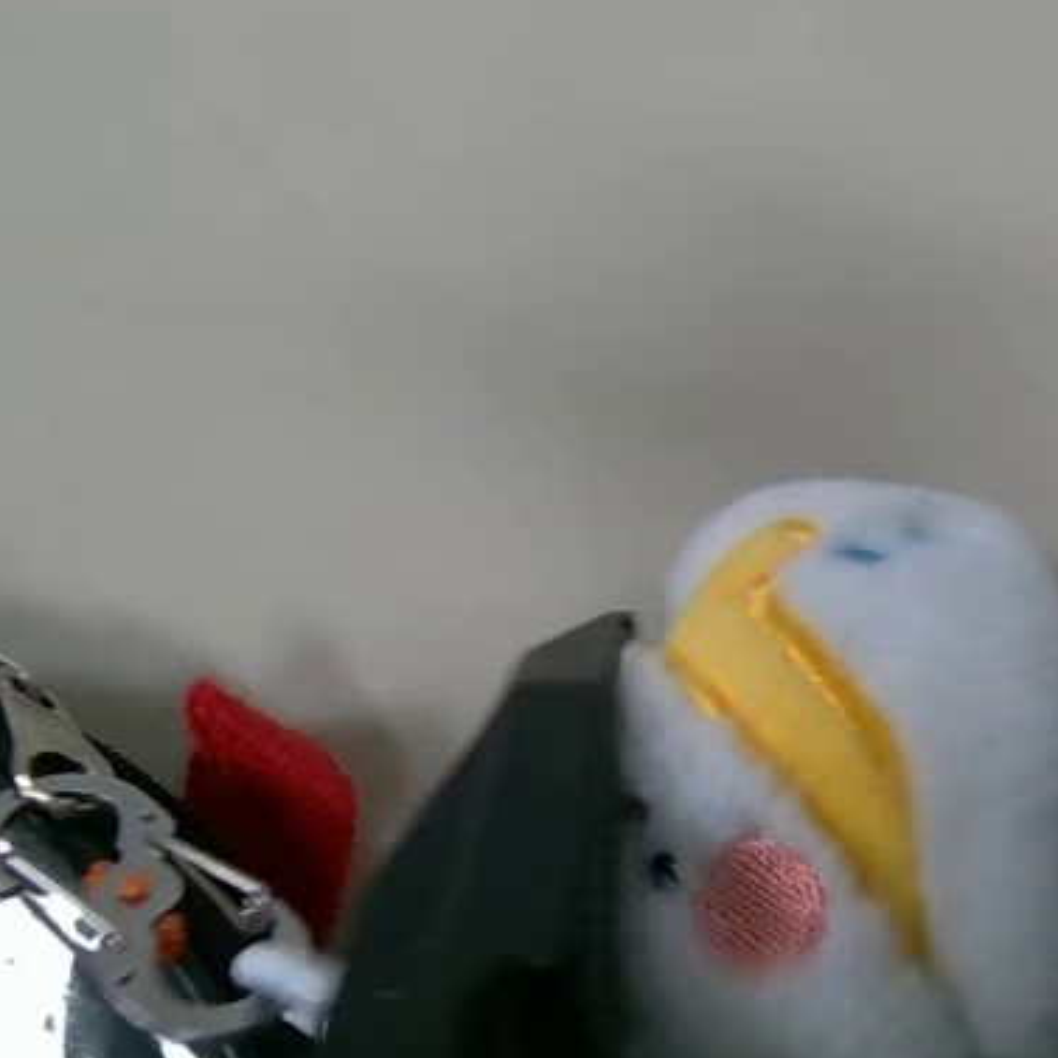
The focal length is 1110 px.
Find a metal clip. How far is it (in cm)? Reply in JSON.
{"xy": [108, 916], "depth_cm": 10.5}
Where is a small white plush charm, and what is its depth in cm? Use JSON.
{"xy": [857, 916], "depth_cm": 7.0}
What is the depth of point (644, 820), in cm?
7.6
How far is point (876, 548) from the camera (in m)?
0.079
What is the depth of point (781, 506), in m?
0.087
